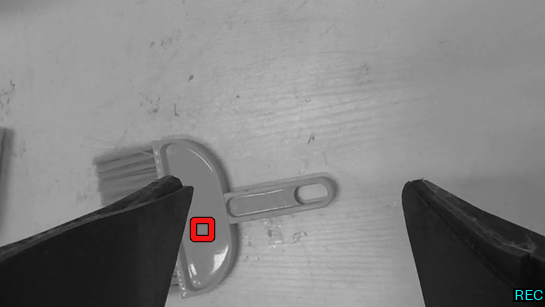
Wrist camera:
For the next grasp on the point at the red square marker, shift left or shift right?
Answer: left
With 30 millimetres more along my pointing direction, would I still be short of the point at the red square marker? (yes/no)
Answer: yes
